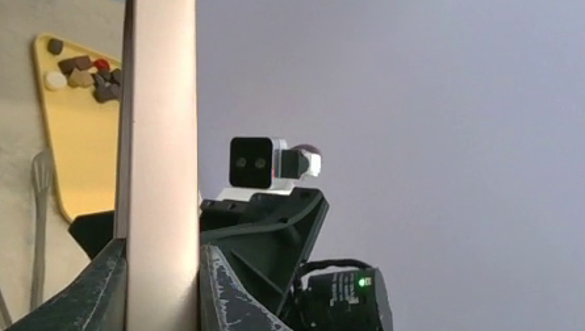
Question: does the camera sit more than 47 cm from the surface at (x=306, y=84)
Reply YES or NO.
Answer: YES.

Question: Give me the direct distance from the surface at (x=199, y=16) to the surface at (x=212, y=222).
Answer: 73.3 cm.

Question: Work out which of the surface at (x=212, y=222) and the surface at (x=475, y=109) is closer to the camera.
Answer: The surface at (x=212, y=222).

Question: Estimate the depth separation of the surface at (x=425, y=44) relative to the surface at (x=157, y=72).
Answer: 75.0 cm.

